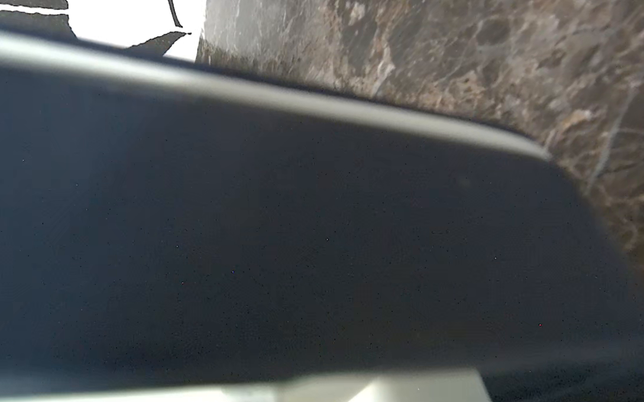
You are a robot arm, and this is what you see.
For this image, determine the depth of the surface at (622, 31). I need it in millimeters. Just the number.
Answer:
116
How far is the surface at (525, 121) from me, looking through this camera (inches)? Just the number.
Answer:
5.4
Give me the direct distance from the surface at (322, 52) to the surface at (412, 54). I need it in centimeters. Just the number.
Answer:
5.8
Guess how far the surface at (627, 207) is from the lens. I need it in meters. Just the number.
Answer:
0.119
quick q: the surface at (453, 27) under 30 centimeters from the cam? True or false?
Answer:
True.
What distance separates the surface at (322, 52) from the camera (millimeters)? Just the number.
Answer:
208
